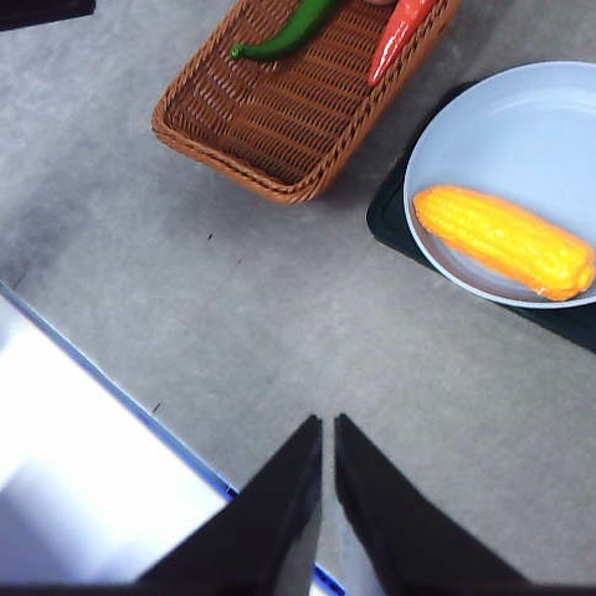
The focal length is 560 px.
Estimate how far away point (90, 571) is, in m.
0.428
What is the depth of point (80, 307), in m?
0.534
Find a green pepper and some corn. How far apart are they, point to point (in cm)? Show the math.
Green pepper: at (263, 50), depth ≈ 52.6 cm
Corn: at (479, 224), depth ≈ 38.8 cm
Offset across the image ≈ 24.4 cm
Depth offset = 52.6 - 38.8 = 13.8 cm
Total distance = √(offset across the image² + depth offset²) = √(24.4² + 13.8²) = 28.0 cm
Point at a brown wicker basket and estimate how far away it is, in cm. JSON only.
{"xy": [278, 124], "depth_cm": 53.1}
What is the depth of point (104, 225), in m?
0.564
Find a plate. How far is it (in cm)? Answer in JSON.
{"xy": [579, 142], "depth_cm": 42.9}
